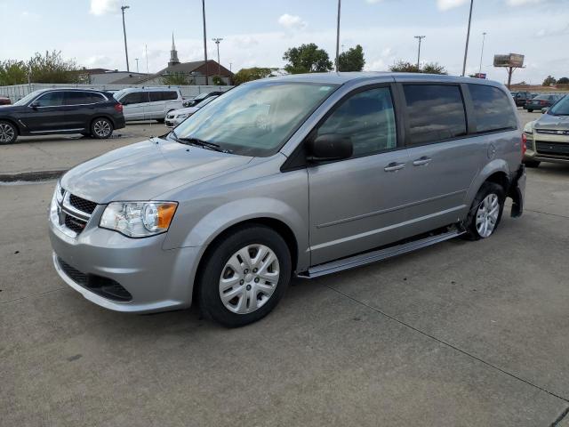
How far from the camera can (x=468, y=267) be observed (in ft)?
15.0

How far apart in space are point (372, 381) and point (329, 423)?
45 centimetres

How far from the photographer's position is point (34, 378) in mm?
2775

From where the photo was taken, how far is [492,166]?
507 cm

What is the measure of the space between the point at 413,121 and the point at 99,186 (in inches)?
105

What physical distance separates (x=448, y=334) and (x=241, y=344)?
1.42 meters

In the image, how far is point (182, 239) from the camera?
2.98 m

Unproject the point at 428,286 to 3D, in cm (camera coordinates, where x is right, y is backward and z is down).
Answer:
(123, -411, 62)

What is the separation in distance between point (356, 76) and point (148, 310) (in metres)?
2.47

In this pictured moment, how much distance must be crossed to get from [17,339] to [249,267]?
1.59 m

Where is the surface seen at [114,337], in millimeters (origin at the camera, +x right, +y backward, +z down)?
(-1136, -3229, 828)

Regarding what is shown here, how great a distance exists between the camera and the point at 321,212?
3.62 metres

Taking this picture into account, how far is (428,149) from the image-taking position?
4340 mm

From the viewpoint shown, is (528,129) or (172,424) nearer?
(172,424)

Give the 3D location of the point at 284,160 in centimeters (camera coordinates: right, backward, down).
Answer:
(0, -341, -37)

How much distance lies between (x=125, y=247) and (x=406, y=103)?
268 centimetres

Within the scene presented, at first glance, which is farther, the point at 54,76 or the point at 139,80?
the point at 139,80

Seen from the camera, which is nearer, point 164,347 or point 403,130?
point 164,347

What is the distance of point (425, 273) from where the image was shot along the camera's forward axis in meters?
4.40

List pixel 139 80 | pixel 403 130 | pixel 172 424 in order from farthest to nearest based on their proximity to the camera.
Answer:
pixel 139 80, pixel 403 130, pixel 172 424

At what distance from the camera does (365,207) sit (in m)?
3.92

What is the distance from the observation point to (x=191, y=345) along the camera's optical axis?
3.15 m

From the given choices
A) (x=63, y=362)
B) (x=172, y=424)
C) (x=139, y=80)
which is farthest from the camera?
(x=139, y=80)
